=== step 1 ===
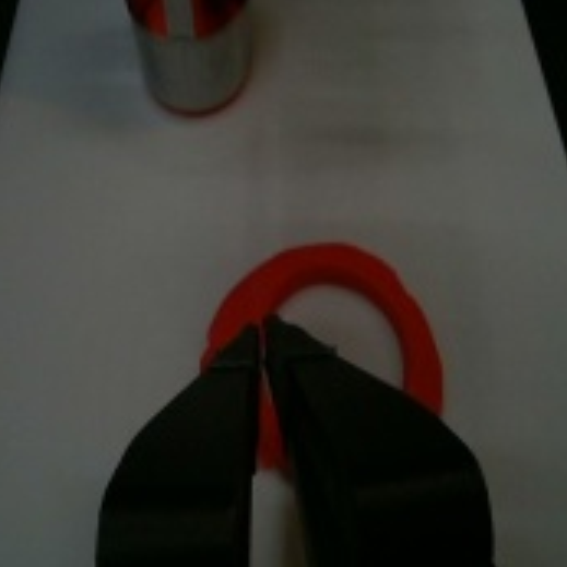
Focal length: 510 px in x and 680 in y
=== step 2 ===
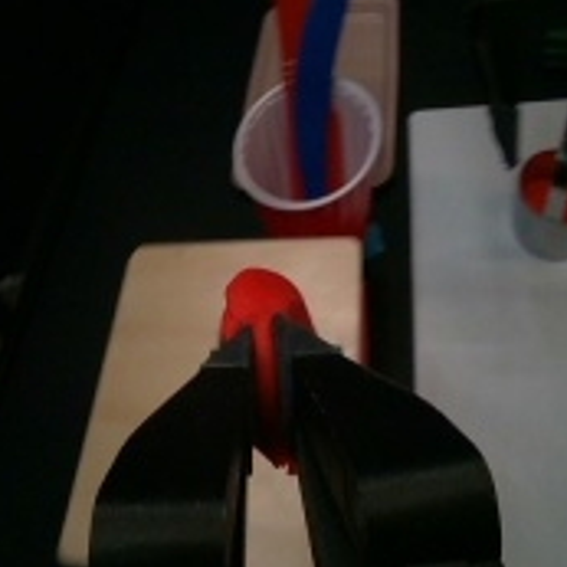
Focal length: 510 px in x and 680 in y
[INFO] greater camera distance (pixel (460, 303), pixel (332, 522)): Pixel (460, 303).
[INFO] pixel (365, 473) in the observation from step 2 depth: 76 millimetres.
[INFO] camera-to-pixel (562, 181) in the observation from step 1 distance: 239 millimetres.
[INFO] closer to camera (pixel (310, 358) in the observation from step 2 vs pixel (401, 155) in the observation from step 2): Pixel (310, 358) in the observation from step 2.
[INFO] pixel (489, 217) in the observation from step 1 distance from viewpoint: 230 millimetres.
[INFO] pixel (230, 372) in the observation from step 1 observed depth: 110 millimetres.
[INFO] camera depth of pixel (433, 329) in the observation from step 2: 395 millimetres.
